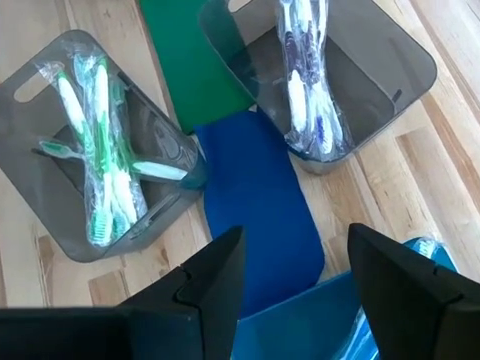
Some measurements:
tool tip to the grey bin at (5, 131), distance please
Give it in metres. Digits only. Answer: 0.352
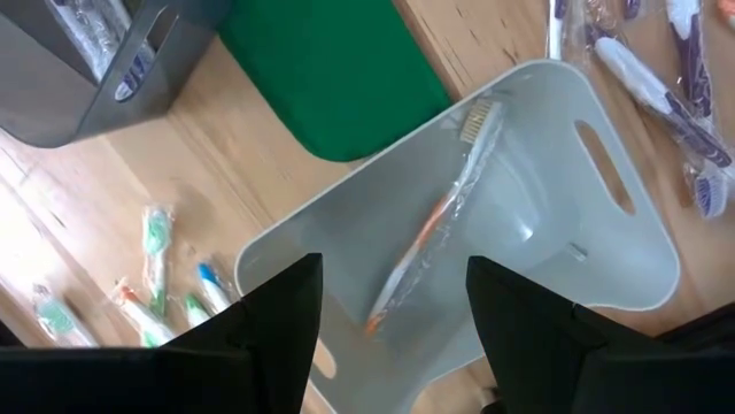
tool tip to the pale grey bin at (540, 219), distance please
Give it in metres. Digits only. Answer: 0.180
